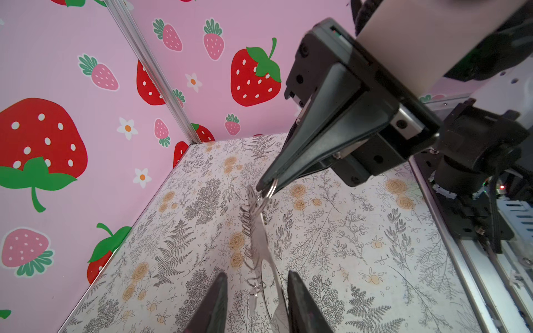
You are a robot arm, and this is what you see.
The forward distance from the fingertips along the tool axis to the floral table covering at (x=358, y=238) is 19.5 centimeters.
To grasp the floral table covering at (x=358, y=238), the jaws have to slide right.
